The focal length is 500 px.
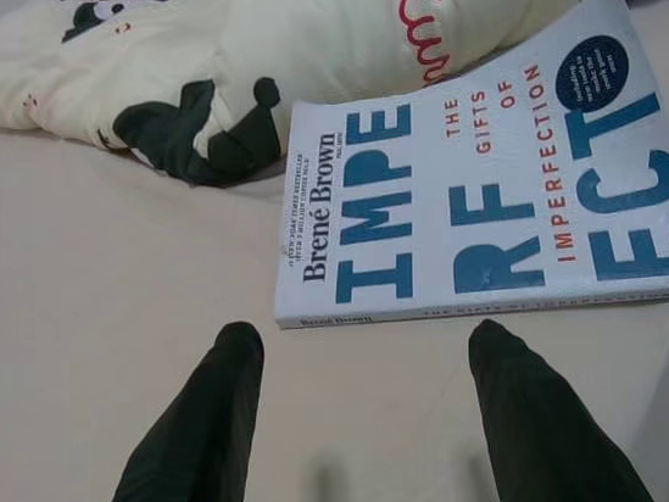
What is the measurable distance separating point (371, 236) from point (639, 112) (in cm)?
13.6

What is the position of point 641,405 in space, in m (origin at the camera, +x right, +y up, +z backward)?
(0.119, -0.060, -0.192)

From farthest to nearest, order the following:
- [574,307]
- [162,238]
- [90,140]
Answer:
[90,140], [162,238], [574,307]

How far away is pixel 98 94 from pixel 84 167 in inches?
2.72

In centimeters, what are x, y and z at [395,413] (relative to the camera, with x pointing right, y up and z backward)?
(2.6, -7.0, -21.2)

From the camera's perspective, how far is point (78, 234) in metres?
0.391

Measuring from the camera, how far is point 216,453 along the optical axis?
6.7 centimetres

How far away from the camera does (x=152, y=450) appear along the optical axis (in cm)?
6.7

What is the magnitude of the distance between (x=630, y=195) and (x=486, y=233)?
64mm

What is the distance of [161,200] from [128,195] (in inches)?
1.62

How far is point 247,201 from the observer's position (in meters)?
0.342

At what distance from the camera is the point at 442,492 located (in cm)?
18.7

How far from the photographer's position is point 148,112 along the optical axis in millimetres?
386

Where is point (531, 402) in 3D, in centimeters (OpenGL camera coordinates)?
(3.1, -2.4, -7.9)

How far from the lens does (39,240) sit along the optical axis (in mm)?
406

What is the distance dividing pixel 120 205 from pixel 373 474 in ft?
0.987

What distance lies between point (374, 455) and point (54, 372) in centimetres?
20.5

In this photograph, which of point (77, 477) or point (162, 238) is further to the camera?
point (162, 238)

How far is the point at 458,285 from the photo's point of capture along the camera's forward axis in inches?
9.25

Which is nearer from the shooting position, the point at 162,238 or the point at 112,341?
the point at 112,341

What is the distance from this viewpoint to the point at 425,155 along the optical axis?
27.9 cm

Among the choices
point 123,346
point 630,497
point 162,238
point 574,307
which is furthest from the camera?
point 162,238

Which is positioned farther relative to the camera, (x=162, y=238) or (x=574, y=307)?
(x=162, y=238)
